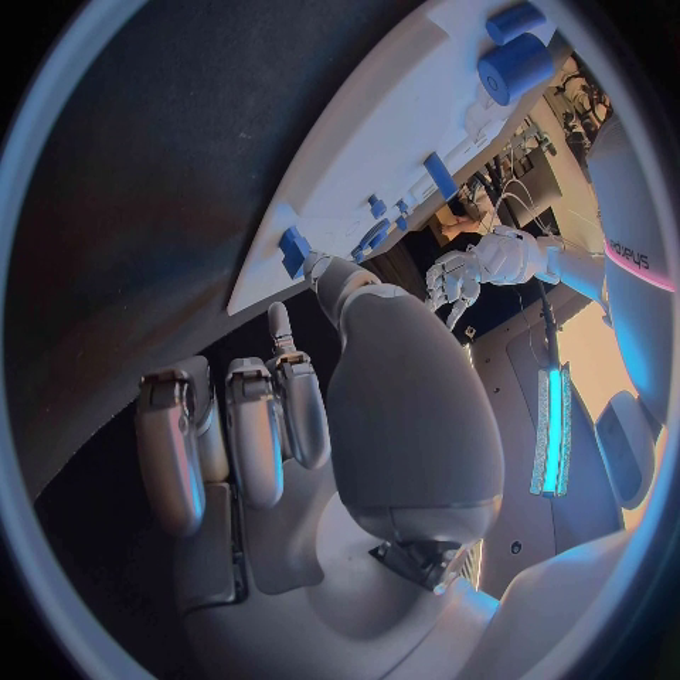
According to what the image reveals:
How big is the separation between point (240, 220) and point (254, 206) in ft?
0.04

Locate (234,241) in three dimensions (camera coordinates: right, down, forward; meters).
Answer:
(-0.066, -0.052, 0.109)

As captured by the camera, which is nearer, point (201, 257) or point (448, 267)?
point (201, 257)

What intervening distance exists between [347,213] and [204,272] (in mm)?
117

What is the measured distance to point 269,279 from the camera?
0.19 metres

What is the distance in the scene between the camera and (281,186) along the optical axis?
3.64 inches

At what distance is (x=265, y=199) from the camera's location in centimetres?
9.7

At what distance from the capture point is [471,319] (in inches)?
96.96

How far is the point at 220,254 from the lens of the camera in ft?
0.35

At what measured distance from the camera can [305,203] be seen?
9.7cm

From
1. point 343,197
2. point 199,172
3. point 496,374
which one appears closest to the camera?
point 199,172

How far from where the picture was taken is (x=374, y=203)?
0.474 ft

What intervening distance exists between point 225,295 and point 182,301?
0.05 meters

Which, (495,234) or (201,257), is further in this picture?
(495,234)

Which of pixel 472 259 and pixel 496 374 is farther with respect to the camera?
pixel 496 374

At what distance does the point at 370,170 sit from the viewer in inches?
4.22

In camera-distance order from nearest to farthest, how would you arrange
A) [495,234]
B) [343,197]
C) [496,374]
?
[343,197]
[495,234]
[496,374]

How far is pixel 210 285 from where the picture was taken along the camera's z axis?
0.13m

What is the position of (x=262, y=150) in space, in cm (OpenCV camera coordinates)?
(-3.3, -7.0, 6.8)

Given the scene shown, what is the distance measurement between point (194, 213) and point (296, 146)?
0.06 meters

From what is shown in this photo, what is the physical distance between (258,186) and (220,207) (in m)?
0.02

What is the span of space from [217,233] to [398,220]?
0.35 m

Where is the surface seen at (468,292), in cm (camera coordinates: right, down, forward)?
(29.6, -8.5, 36.0)
